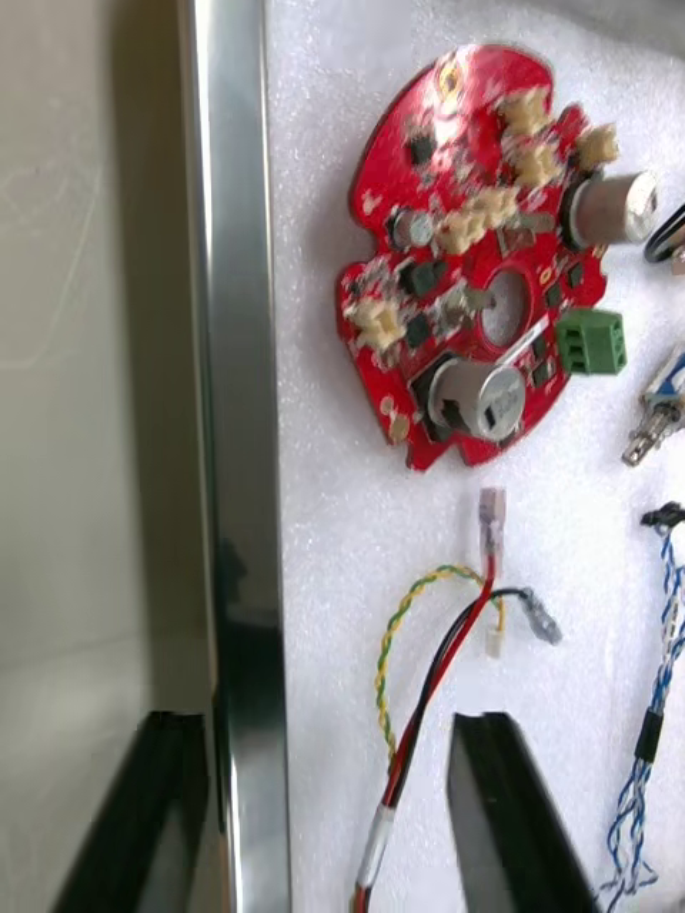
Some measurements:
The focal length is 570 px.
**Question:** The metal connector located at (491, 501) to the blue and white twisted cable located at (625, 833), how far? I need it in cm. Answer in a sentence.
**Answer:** My estimate is 19.9 centimeters.

